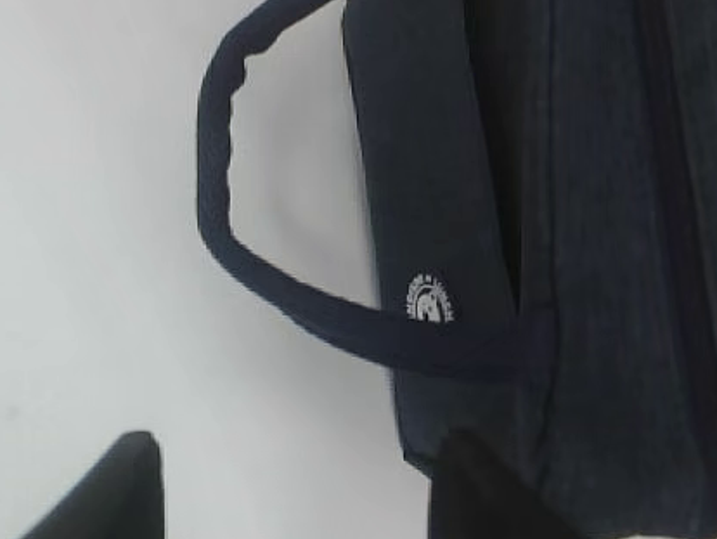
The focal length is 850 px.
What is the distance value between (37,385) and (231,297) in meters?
0.103

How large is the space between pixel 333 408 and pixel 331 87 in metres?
0.154

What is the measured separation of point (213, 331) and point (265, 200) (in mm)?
68

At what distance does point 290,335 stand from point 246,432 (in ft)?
0.168

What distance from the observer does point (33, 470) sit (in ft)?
1.316

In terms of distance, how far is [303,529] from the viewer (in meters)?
0.409

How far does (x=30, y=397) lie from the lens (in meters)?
0.401

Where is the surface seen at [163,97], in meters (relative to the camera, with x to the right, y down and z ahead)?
(-0.094, -0.083, 0.404)

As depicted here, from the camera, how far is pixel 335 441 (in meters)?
0.410

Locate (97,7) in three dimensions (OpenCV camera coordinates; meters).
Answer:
(-0.125, -0.126, 0.402)

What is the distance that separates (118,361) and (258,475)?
87 millimetres

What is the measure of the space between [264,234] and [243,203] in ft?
0.059

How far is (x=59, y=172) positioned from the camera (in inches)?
15.80

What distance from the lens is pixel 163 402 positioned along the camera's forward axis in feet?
1.328

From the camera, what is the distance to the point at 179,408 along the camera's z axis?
0.405 metres

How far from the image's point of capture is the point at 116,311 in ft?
1.323

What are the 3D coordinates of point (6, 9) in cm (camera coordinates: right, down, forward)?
(-16.9, -12.5, 39.9)

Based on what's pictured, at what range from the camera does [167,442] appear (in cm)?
40.5
